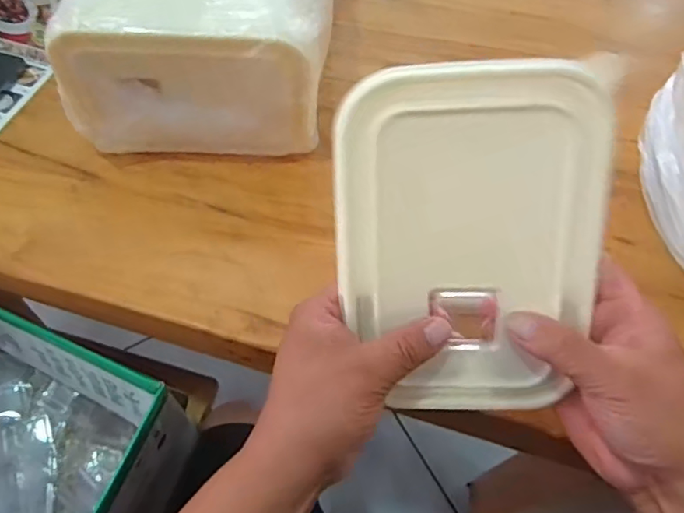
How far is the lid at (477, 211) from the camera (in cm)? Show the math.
Opposite edges: (477, 61), (477, 411)
Real span ≈ 18.8 cm
Apparent span = 411 - 61 = 350 px
Focal length ≈ 540 px
Depth = focal length × real span / apparent span = 540 × 18.8 / 350 = 29.0 cm
